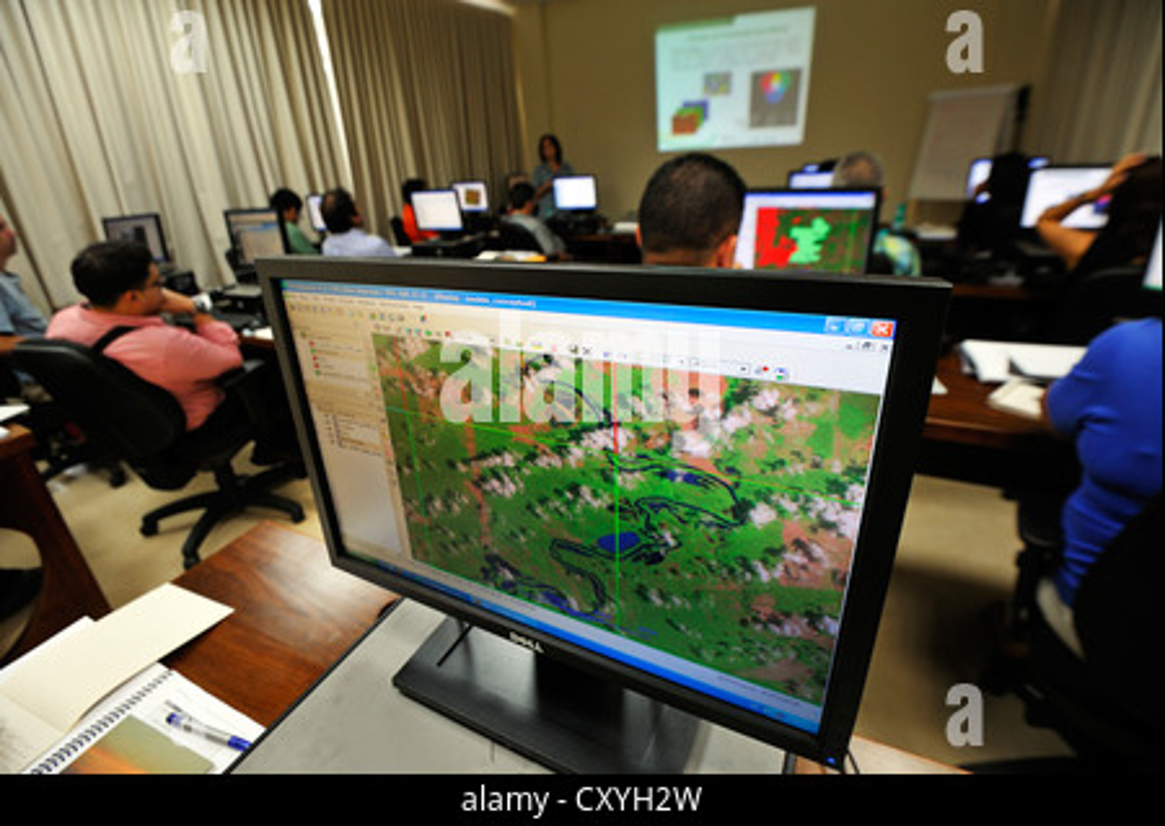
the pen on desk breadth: 1.2 cm
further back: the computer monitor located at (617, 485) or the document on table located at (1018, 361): the document on table
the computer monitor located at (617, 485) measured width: 50.0 cm
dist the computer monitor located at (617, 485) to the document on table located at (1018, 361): 135.8 cm
